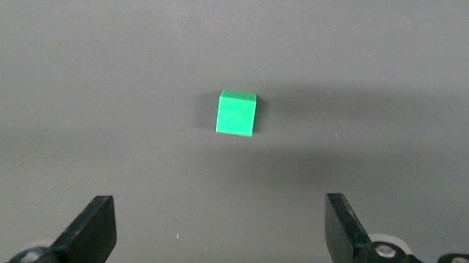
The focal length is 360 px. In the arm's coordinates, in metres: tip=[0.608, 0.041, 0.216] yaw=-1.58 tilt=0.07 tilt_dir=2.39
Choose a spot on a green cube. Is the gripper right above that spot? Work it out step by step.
Green cube: at (236, 112)
Going straight down, the gripper lands at: (241, 121)
Offset right in the picture ≈ -0.004 m
Offset up in the picture ≈ 0.008 m
Picture right, in the arm's axes = (cos(yaw), sin(yaw)) = (cos(-1.58), sin(-1.58)) = (-0.009, -1.000)
Picture up, in the arm's axes = (-sin(yaw), cos(yaw)) = (1.000, -0.009)
Move = offset right × picture right + offset up × picture up = -0.004 × (-0.009, -1.000) + 0.008 × (1.000, -0.009) = (0.008, 0.004) m
New position = tip + move = (0.608, 0.041) + (0.008, 0.004) = (0.616, 0.045) m
Distance to move = √(0.008² + 0.004²) = 0.009 m
Lined up (within 0.02 m)? 0.009 < 0.02, so yes
